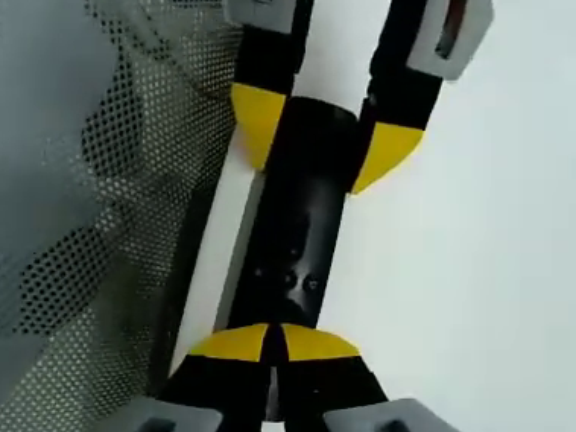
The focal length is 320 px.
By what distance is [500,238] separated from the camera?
16.4 cm

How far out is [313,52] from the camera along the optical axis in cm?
17.3

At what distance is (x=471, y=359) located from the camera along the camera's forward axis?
0.150 m

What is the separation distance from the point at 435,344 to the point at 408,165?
100mm

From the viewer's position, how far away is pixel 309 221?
0.461ft

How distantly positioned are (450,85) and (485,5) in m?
0.112

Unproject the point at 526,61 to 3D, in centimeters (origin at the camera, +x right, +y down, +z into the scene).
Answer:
(20.9, -12.4, 19.5)

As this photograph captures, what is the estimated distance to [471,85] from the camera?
0.181 metres

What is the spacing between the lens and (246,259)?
139 mm

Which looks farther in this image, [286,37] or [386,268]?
[386,268]

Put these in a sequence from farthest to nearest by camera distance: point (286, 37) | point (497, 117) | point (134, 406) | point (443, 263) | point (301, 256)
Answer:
point (497, 117) → point (443, 263) → point (301, 256) → point (286, 37) → point (134, 406)

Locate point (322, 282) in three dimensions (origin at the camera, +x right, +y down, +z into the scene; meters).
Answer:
(0.016, 0.029, 0.140)

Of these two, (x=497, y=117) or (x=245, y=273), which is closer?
(x=245, y=273)

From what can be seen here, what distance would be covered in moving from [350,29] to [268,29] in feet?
0.373

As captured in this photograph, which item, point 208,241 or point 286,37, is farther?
point 208,241

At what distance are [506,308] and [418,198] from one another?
0.304 ft

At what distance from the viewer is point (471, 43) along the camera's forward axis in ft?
0.282

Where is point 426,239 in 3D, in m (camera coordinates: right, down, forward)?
(0.073, 0.014, 0.159)

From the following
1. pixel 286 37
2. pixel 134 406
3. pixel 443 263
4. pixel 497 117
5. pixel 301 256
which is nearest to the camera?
pixel 134 406

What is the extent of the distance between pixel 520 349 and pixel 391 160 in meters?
0.157

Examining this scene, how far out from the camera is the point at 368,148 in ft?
0.411

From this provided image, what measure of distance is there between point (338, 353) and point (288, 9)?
0.350ft

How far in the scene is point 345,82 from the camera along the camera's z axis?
0.171 metres
